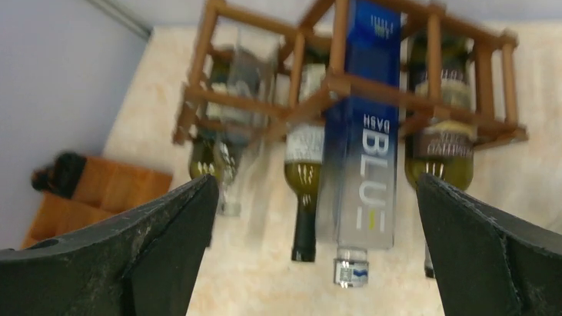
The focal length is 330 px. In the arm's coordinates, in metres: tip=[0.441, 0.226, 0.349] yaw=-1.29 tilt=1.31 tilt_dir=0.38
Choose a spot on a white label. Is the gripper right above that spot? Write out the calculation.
White label: pixel (351, 271)
Spot straight below the gripper: (388, 233)
Error right in the picture ≈ -0.034 m
Error up in the picture ≈ -0.033 m
Picture right, in the arm's axes = (cos(yaw), sin(yaw)) = (cos(-1.29), sin(-1.29)) = (0.277, -0.961)
Picture up, in the arm's axes = (-sin(yaw), cos(yaw)) = (0.961, 0.277)
Move = error right × picture right + error up × picture up = -0.034 × (0.277, -0.961) + (-0.033) × (0.961, 0.277) = (-0.041, 0.024) m
Goal = tip + move = (0.441, 0.226) + (-0.041, 0.024) = (0.400, 0.250) m
Distance to move = √((-0.041)² + 0.024²) = 0.048 m
Lined up (within 0.02 m)? 0.048 ≥ 0.02, so no
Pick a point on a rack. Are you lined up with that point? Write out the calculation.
Rack: pixel (499, 131)
Spot straight below the gripper: (388, 233)
Error right in the picture ≈ 0.118 m
Error up in the picture ≈ 0.102 m
Picture right, in the arm's axes = (cos(yaw), sin(yaw)) = (cos(-1.29), sin(-1.29)) = (0.277, -0.961)
Picture up, in the arm's axes = (-sin(yaw), cos(yaw)) = (0.961, 0.277)
Move = error right × picture right + error up × picture up = 0.118 × (0.277, -0.961) + 0.102 × (0.961, 0.277) = (0.131, -0.085) m
Goal = tip + move = (0.441, 0.226) + (0.131, -0.085) = (0.572, 0.141) m
Distance to move = √(0.131² + (-0.085)²) = 0.156 m
Lined up (within 0.02 m)? 0.156 ≥ 0.02, so no
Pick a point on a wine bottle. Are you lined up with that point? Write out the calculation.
Wine bottle: pixel (440, 146)
Spot straight below the gripper: (388, 233)
Error right in the picture ≈ 0.056 m
Error up in the picture ≈ 0.087 m
Picture right, in the arm's axes = (cos(yaw), sin(yaw)) = (cos(-1.29), sin(-1.29)) = (0.277, -0.961)
Picture up, in the arm's axes = (-sin(yaw), cos(yaw)) = (0.961, 0.277)
Move = error right × picture right + error up × picture up = 0.056 × (0.277, -0.961) + 0.087 × (0.961, 0.277) = (0.099, -0.030) m
Goal = tip + move = (0.441, 0.226) + (0.099, -0.030) = (0.540, 0.196) m
Distance to move = √(0.099² + (-0.030)²) = 0.103 m
Lined up (within 0.02 m)? 0.103 ≥ 0.02, so no
